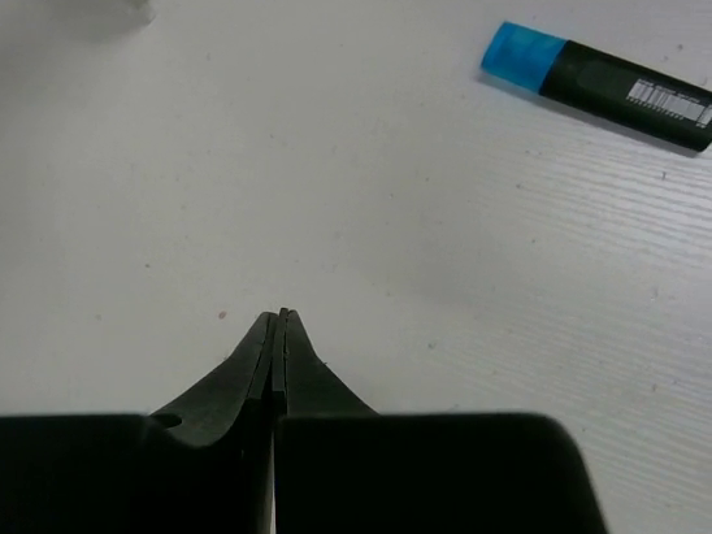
Prompt: If the camera pans steadily, which direction, right or left, makes the blue cap @ (x=520, y=56) drop out of view soonest?
Response: left

Prompt: In the camera image, if the gripper moves a little to the right, is it moving away from or toward the blue cap @ (x=520, y=56)?
Response: toward

